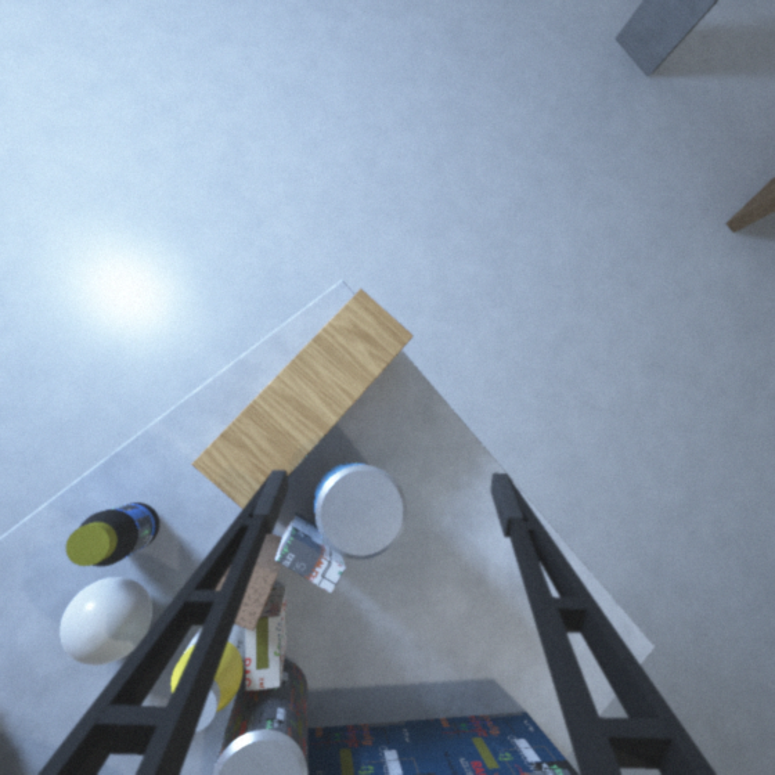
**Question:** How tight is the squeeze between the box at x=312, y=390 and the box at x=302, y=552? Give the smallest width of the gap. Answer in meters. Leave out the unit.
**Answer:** 0.030

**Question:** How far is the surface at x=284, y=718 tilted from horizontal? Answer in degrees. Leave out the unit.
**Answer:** 90

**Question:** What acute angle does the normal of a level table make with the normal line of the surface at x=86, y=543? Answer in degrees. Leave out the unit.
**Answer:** 0

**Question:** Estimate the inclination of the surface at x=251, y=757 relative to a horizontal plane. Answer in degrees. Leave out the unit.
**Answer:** 0

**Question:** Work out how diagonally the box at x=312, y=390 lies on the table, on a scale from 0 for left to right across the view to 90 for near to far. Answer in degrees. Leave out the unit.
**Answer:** 49

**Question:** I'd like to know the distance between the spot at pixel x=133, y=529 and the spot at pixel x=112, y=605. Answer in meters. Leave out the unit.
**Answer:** 0.062

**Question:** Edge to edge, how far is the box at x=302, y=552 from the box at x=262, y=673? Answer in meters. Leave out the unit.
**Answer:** 0.046

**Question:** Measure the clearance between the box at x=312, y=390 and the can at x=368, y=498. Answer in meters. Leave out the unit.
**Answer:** 0.026

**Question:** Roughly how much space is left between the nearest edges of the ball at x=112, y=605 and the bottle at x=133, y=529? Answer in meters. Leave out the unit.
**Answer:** 0.017

